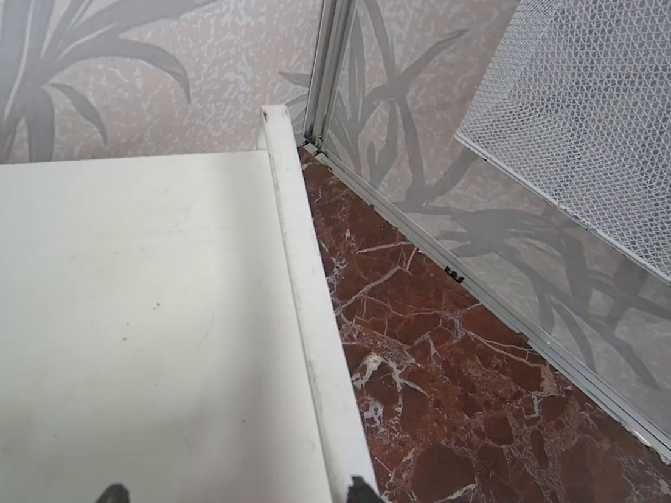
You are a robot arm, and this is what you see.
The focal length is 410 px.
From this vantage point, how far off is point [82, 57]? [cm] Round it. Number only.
39
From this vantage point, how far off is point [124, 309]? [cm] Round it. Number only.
14
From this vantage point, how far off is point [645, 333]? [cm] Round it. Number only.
57
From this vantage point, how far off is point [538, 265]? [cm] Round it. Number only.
62
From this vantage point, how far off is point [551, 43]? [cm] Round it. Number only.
48
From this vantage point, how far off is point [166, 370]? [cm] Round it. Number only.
13
